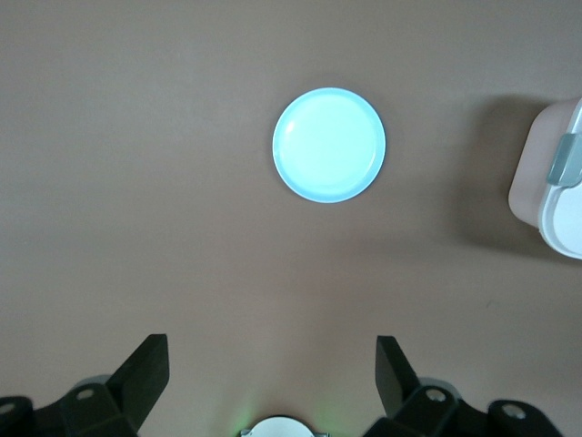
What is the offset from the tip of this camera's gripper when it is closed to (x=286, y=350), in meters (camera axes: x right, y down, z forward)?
(-0.003, 0.190, 0.527)

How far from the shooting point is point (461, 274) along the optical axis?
2.084 ft

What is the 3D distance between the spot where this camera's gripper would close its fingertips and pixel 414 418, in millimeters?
83

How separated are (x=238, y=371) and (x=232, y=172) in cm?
39.8

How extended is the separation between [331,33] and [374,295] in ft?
1.50

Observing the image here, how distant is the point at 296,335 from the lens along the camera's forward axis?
68.2 cm

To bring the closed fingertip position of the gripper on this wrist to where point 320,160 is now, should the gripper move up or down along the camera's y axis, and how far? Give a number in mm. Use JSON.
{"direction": "up", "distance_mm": 167}

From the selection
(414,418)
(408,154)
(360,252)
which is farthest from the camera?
(360,252)

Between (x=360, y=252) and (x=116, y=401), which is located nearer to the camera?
(x=116, y=401)

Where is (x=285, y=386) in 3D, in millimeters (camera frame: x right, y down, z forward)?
(-16, 331, 709)

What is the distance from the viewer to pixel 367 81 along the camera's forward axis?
0.57m

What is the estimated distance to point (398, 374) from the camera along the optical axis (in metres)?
0.12

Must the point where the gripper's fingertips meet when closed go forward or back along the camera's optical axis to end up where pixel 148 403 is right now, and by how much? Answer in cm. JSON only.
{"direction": "back", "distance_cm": 3.4}

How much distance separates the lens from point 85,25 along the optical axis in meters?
0.58

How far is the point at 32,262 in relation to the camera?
684mm

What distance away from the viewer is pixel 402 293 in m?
0.65

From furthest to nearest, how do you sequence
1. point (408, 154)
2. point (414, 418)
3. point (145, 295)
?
point (145, 295) > point (408, 154) > point (414, 418)

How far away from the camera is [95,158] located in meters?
0.63

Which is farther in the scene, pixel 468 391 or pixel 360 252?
pixel 468 391

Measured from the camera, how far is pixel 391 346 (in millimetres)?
138

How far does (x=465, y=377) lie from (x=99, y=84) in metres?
0.86

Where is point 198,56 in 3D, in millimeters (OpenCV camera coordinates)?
(-158, -275, 583)

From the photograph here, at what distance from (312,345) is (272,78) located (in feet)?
1.62

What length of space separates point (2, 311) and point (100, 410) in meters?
0.83

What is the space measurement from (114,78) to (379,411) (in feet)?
2.62

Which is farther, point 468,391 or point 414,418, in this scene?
point 468,391

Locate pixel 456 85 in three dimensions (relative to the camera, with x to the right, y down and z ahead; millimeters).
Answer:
(264, -222, 567)
